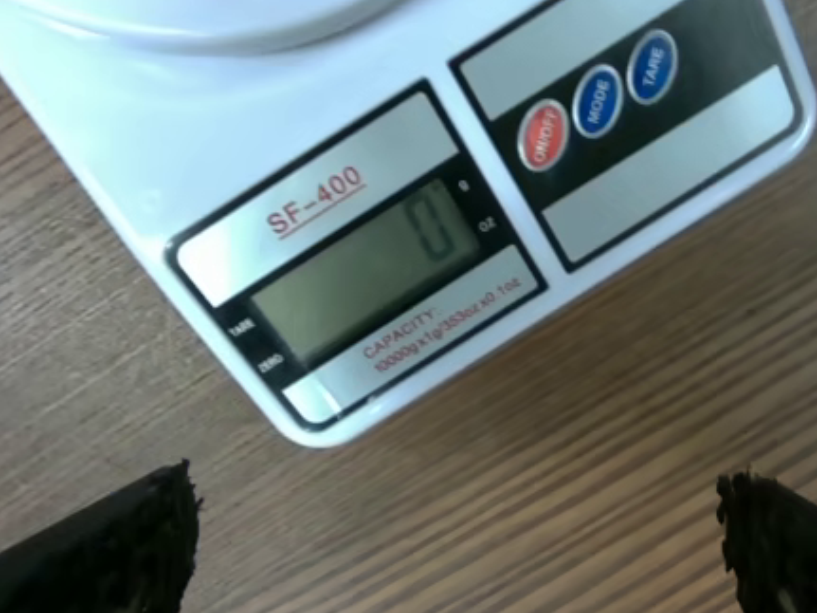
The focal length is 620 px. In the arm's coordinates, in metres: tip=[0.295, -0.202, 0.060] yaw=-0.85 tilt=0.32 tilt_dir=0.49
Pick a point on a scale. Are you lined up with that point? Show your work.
Scale: at (387, 135)
Where the gripper would land: (452, 374)
Offset right in the image ≈ -0.015 m
Offset up in the image ≈ 0.060 m
Image right, in the arm's axes = (cos(yaw), sin(yaw)) = (cos(-0.85), sin(-0.85)) = (0.660, -0.751)
Image up, in the arm's axes = (-sin(yaw), cos(yaw)) = (0.751, 0.660)
Move = offset right × image right + offset up × image up = -0.015 × (0.660, -0.751) + 0.060 × (0.751, 0.660) = (0.035, 0.051) m
New position = tip + move = (0.295, -0.202) + (0.035, 0.051) = (0.330, -0.151) m
Distance to move = √(0.035² + 0.051²) = 0.062 m
Lined up (within 0.02 m)? 0.062 ≥ 0.02, so no
